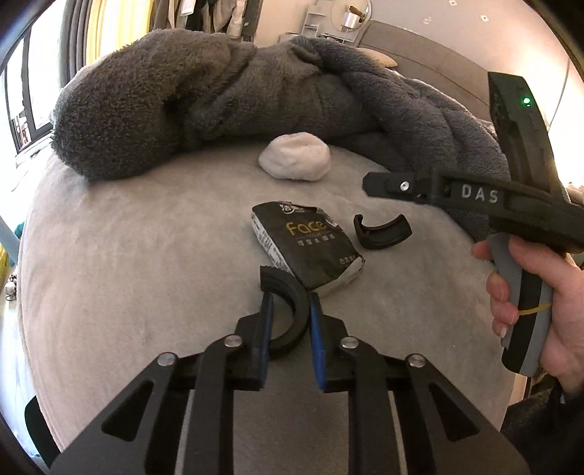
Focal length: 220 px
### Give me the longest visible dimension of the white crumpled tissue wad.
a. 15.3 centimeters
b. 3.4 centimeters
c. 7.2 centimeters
c

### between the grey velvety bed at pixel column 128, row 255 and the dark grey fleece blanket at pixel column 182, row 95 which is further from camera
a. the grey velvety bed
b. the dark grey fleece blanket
b

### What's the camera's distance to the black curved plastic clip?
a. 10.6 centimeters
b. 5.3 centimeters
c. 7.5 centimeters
a

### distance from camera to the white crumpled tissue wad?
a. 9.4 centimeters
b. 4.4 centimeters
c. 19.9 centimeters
c

